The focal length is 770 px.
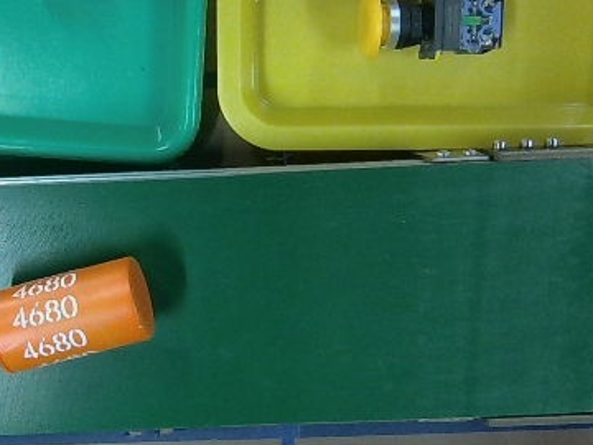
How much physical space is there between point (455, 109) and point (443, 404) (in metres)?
0.18

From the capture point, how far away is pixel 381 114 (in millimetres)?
477

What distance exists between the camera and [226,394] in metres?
0.44

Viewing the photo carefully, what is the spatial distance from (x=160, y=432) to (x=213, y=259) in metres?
0.16

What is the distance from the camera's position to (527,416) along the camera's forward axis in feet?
1.52

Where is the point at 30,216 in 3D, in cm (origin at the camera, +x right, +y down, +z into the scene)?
(-14.7, -0.3, 41.3)

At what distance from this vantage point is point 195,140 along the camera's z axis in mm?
483

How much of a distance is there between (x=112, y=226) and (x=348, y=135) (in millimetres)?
149

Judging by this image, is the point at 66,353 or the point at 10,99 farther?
the point at 10,99

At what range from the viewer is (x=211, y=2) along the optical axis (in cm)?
45.8

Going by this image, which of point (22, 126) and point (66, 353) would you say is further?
point (22, 126)

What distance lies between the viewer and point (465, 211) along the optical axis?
433 mm

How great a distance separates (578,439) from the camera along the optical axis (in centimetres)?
55.0

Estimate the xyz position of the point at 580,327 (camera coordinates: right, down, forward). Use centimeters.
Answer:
(16.1, 6.0, 45.4)

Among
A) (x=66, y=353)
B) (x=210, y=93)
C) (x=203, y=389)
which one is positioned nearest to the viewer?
(x=66, y=353)

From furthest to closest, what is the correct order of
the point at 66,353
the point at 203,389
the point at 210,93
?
the point at 210,93 → the point at 203,389 → the point at 66,353

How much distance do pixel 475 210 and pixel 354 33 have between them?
134 mm

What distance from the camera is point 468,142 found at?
470 millimetres

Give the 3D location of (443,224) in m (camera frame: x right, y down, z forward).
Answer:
(0.081, 0.001, 0.434)

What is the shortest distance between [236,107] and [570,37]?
21.1 cm

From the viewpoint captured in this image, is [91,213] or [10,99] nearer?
[91,213]

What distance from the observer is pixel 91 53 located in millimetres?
466
